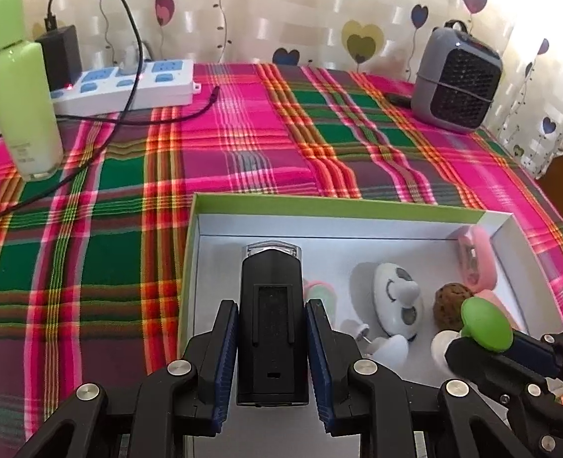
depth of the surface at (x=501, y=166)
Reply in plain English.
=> About 33.2 cm from the camera.
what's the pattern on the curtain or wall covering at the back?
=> it has hearts on it, in colours like dark blue, pink and yellowish.
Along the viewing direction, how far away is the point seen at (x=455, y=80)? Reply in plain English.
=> Roughly 29.2 cm.
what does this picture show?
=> a black gripper reaching into a white box of small items on a colourful plaid cloth.
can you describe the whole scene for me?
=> a white box with a green rim sits on a bright plaid cloth, and a black gripper is reaching over it around a dark, narrow object. inside the box there are also small pink, grey, white, brown and green items. behind it are a white power strip, a black cable, a light green bottle and a grey boxy device with a handle.
